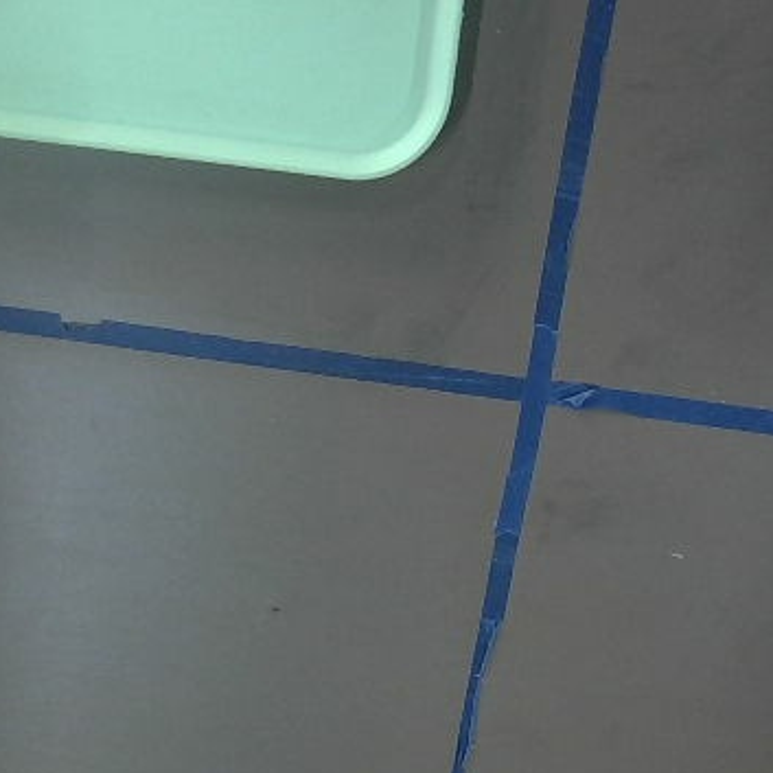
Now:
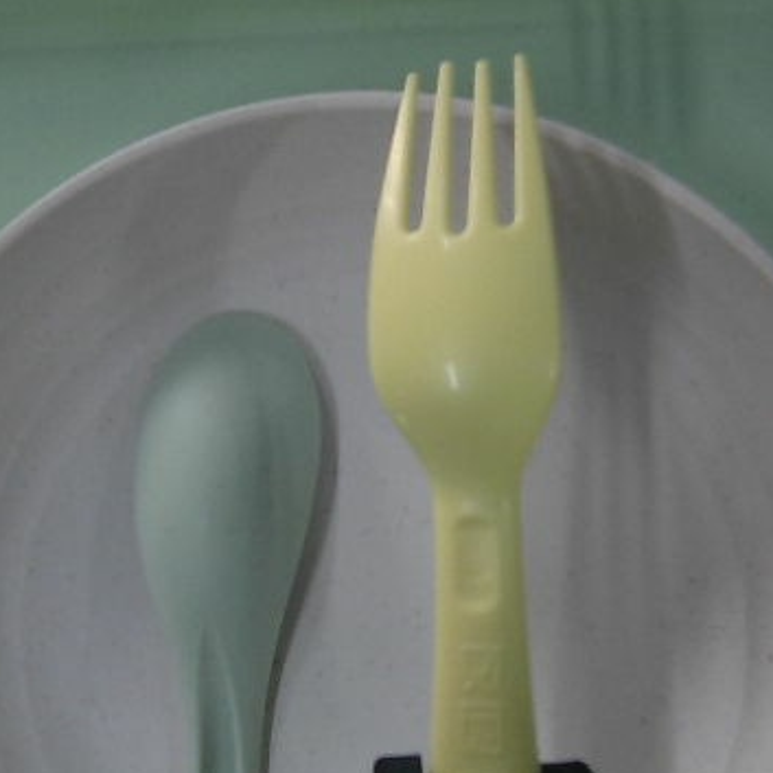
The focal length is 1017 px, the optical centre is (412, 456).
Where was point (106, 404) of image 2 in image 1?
out of view
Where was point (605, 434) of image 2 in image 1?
out of view
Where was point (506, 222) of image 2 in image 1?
out of view
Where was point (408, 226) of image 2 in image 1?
out of view
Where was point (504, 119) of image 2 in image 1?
out of view
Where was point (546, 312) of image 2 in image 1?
out of view
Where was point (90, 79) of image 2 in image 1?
out of view
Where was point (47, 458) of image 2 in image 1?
out of view
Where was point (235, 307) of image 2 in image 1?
out of view
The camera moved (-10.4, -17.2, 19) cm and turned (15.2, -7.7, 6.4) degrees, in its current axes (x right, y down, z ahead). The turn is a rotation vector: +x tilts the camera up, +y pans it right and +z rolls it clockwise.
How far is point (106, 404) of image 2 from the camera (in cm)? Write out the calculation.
In image 1: out of view, so can't triangulate
Depth ≈ 21.4 cm
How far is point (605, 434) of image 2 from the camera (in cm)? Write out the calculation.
In image 1: out of view, so can't triangulate
Depth ≈ 20.6 cm
